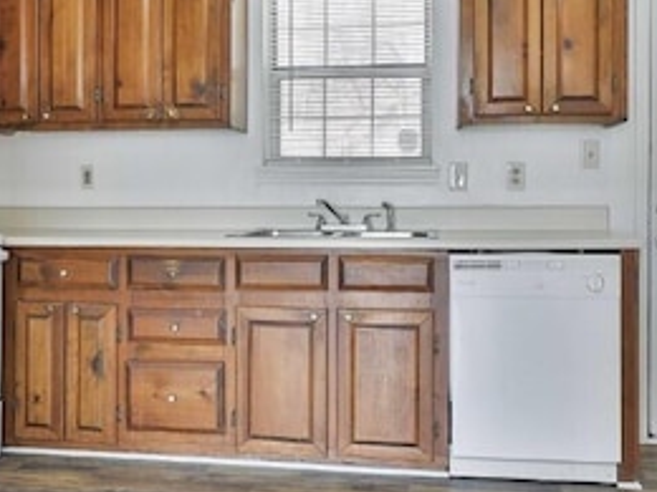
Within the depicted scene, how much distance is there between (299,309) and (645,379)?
5.19 ft

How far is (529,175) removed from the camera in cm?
349

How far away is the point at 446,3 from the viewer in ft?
11.4

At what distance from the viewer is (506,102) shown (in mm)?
3205

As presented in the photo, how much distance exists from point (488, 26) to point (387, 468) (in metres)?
1.80

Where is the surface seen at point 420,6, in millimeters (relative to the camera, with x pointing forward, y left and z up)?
(3509, -412, 1083)

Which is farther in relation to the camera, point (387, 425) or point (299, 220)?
point (299, 220)

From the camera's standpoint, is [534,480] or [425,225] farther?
[425,225]

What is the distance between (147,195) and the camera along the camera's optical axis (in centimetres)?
373

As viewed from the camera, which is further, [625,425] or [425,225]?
[425,225]

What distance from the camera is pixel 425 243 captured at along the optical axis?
2988 mm

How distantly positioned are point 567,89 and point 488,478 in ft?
5.07

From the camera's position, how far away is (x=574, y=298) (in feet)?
9.57

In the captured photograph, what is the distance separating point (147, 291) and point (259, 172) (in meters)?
0.83

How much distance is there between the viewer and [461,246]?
116 inches

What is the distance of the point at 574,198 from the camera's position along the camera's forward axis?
3.48 metres

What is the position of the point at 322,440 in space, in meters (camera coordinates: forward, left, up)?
(3.08, 0.03, -0.75)

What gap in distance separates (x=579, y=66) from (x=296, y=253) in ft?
4.44

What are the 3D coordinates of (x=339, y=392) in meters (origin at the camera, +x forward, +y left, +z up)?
(3.06, -0.04, -0.56)

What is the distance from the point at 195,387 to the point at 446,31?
1883 millimetres

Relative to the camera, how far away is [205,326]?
10.2 ft
